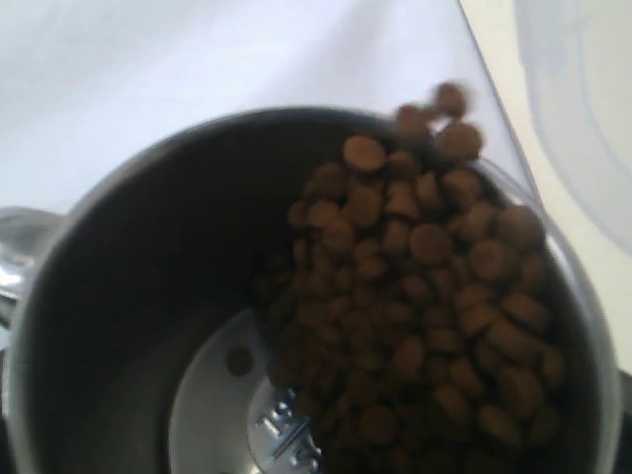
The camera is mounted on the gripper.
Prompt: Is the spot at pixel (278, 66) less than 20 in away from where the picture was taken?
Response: yes

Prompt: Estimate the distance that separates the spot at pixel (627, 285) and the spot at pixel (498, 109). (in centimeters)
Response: 17.6 cm

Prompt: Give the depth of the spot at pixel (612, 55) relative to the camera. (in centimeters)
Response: 30.1 cm

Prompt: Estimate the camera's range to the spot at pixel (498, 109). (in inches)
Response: 16.3 in

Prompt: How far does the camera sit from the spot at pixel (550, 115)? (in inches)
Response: 14.5 in

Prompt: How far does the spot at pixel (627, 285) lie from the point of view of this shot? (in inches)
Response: 15.5 in

